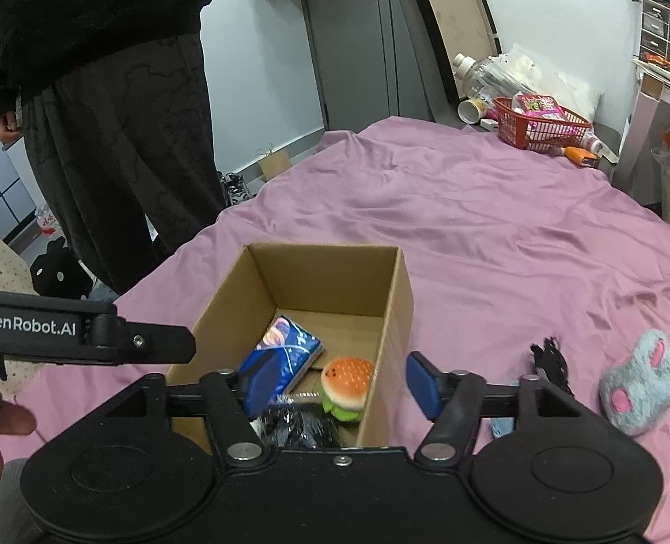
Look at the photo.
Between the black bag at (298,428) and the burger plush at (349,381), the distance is 5.3 centimeters.
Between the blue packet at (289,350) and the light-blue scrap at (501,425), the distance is 19.5 centimeters.
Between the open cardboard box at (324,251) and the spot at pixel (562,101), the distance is 78.5 centimeters.
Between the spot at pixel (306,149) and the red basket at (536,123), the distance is 130.9 centimeters.
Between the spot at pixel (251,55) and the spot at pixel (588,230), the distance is 143.2 centimeters.
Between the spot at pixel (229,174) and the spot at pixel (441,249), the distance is 124.3 centimeters.
